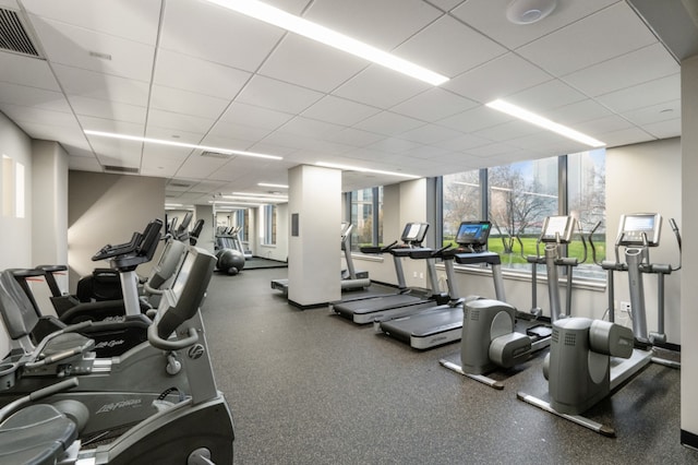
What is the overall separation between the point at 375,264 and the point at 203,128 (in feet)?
18.6

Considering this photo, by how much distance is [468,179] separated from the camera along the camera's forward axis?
6711 mm

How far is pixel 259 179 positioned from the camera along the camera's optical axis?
7.46 metres

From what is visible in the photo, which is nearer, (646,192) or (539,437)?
(539,437)

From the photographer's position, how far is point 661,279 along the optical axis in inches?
142

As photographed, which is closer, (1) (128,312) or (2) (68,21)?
(2) (68,21)

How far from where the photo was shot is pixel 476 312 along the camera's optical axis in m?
3.21

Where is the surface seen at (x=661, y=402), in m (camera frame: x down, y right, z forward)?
(1.39, 2.57, 2.70)

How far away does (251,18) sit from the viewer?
1.85 meters

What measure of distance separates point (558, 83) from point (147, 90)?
341 centimetres

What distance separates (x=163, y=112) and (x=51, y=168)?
7.85ft

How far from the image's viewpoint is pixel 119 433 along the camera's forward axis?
2.28 m

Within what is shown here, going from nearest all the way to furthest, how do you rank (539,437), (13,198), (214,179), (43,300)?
(539,437), (13,198), (43,300), (214,179)

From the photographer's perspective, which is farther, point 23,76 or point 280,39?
point 23,76

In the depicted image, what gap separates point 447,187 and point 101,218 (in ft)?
24.3

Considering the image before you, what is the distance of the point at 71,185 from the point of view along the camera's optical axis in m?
6.70

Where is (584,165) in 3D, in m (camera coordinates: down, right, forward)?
(-1.01, 3.54, 4.95)

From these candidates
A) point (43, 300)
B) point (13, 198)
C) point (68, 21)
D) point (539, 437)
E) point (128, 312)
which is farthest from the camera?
point (43, 300)

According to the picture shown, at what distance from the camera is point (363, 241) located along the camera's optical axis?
9.69 m

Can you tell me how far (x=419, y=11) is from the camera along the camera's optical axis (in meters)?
1.78

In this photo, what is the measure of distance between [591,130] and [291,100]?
3.39m

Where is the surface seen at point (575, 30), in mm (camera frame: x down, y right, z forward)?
(-1194, 1335, 1937)

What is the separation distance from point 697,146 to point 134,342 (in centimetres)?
455
